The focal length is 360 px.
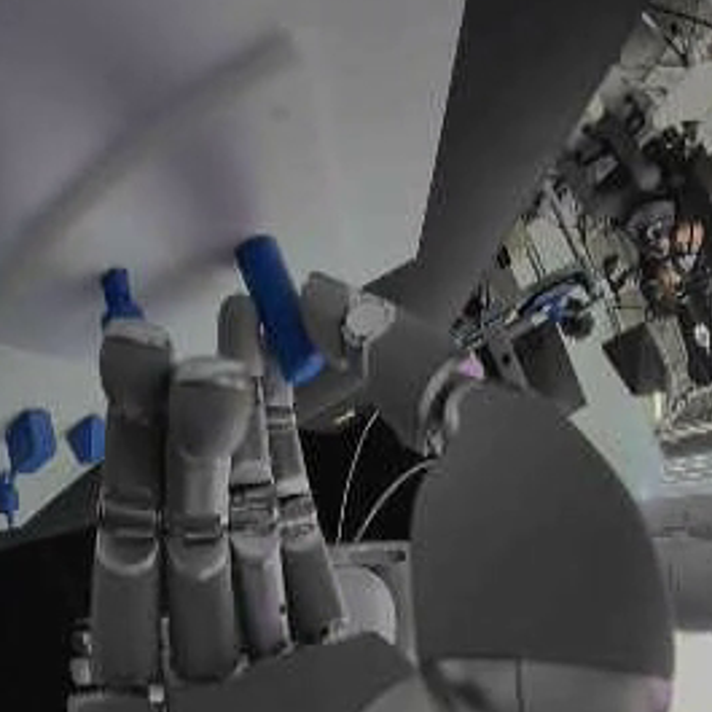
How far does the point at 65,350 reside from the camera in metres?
0.110

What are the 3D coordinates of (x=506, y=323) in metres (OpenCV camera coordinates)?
(0.560, -0.108, 1.280)

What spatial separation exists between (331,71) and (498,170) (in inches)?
5.21

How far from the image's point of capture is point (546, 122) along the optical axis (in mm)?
162

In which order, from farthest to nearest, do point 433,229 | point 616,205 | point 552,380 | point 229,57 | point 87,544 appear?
point 616,205 > point 552,380 > point 87,544 > point 433,229 > point 229,57

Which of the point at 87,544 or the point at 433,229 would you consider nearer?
the point at 433,229

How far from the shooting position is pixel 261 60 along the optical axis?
0.076 m

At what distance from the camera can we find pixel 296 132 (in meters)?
0.101

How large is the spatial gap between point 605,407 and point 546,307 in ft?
7.633

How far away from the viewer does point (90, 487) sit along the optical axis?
11.12 inches

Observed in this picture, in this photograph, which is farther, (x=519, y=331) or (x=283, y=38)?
(x=519, y=331)

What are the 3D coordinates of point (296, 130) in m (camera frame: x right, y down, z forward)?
(-0.017, -0.054, 0.101)

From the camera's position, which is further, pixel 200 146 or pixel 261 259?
pixel 261 259

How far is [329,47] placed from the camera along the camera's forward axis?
0.270 feet

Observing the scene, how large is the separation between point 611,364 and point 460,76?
338.3 cm

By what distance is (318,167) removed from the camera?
0.120 meters

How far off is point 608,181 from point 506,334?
124.6cm

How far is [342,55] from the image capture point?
3.39 inches

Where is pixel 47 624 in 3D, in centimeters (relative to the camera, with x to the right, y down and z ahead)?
(-64.4, 41.2, 48.0)

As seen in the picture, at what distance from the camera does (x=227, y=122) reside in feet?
0.278

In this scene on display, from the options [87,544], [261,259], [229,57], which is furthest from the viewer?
[87,544]

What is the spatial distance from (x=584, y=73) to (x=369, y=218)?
120mm

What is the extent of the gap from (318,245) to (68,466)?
0.216 metres
